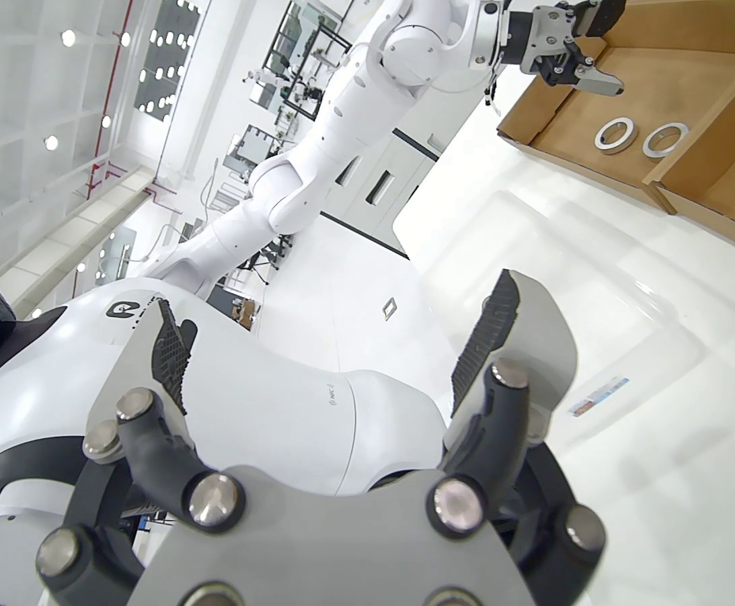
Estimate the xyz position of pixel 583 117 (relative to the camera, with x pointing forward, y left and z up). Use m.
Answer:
(0.509, -0.347, 0.298)

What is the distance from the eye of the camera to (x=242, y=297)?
13.814ft

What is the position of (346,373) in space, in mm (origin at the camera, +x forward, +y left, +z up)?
(581, 45, -128)

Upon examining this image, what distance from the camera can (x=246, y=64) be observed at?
13.696 feet

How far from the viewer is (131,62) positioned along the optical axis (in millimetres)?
3909

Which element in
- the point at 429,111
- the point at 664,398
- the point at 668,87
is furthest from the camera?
the point at 429,111

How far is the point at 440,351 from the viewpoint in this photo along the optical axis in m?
1.459

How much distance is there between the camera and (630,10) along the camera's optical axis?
1.393ft

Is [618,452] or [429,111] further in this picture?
[429,111]

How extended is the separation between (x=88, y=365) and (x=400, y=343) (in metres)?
1.520

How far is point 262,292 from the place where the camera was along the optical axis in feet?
15.454

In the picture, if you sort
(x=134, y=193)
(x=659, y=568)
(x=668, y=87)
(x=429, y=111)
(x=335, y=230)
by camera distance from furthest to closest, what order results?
(x=134, y=193), (x=335, y=230), (x=429, y=111), (x=668, y=87), (x=659, y=568)

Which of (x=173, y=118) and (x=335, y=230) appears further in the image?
(x=173, y=118)

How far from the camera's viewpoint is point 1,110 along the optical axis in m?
2.706

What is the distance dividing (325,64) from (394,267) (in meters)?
3.394

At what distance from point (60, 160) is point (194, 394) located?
5.703 m

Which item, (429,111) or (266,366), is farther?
(429,111)

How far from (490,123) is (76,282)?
6069 millimetres

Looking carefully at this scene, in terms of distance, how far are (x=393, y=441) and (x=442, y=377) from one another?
95.7 cm

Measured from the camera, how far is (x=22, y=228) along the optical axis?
144.00 inches

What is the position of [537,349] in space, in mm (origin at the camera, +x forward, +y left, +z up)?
(80, -40, -11)

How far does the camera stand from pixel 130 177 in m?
4.934

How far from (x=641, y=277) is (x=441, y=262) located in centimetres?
37.3
